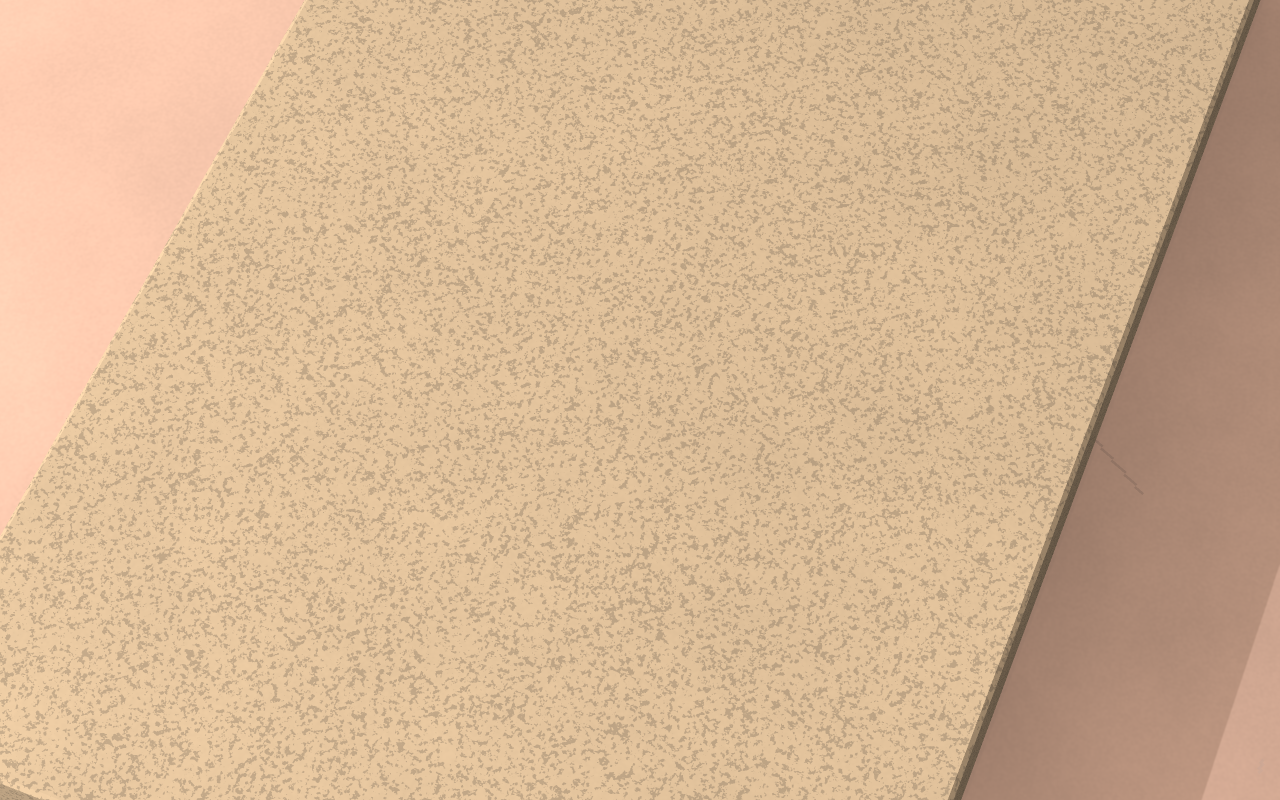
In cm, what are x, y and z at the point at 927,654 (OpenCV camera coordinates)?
(4.5, 4.0, 45.5)

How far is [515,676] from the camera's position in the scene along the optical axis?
45.3cm

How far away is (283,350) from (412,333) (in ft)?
0.07

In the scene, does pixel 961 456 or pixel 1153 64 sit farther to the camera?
pixel 1153 64

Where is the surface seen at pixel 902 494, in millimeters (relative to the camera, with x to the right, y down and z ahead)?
(42, 15, 469)

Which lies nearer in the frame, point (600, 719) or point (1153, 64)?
point (600, 719)

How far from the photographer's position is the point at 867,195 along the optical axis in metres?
0.50

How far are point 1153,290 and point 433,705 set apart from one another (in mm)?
157

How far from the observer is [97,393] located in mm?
478

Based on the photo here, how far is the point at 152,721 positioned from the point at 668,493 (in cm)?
8.9

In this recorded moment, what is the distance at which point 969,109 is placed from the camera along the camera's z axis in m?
0.50

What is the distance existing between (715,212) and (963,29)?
0.190ft

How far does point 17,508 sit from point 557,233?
0.328 feet

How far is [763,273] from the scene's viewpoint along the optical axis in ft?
1.60

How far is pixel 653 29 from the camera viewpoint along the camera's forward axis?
0.51 meters

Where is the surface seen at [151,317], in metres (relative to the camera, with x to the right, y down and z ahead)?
(-0.081, -0.014, 0.484)

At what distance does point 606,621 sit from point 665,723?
19 mm

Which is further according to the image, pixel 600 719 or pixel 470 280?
pixel 470 280

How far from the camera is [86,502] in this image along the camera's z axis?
46.8 centimetres

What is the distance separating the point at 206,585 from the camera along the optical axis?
0.46 meters

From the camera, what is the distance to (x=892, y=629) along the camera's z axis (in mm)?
457
